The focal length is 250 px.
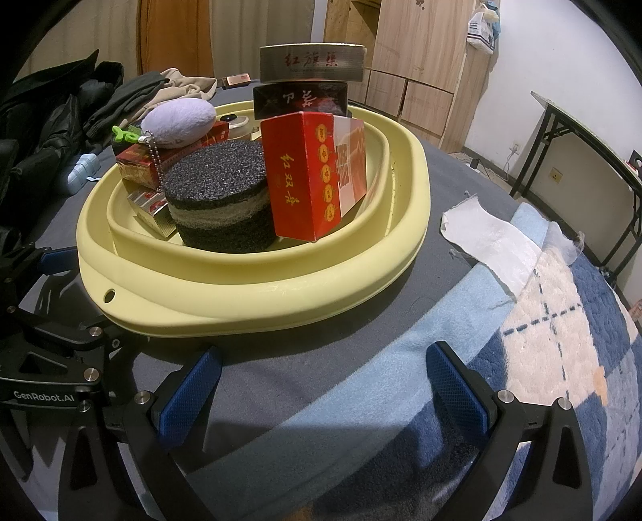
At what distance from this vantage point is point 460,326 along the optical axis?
0.107 meters

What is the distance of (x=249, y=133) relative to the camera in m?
0.206

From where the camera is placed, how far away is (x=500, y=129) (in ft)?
3.729

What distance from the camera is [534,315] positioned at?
0.110m

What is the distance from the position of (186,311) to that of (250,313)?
0.081ft

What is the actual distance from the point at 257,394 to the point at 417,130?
165.5 centimetres

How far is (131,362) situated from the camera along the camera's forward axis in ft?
0.307

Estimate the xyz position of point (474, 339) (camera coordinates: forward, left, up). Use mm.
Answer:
(102, -71, -32)

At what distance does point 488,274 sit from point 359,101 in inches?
73.49

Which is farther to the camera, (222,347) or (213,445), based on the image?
(222,347)

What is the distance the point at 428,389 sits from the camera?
92mm

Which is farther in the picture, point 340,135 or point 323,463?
point 340,135

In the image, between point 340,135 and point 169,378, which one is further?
point 340,135

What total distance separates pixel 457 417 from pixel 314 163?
0.110 meters

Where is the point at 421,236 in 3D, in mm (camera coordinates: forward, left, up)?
(106, -43, 17)

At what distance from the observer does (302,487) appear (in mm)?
67

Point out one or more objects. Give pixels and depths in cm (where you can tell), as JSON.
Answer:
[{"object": "white cloth", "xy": [489, 237], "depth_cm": 14.2}, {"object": "pale yellow basin", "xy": [257, 296], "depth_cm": 8.2}, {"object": "black foam cylinder", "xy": [220, 200], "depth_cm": 9.8}, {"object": "lilac plush keychain", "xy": [180, 120], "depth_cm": 11.4}, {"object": "folding table", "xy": [593, 136]}]

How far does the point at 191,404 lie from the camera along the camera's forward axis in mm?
71
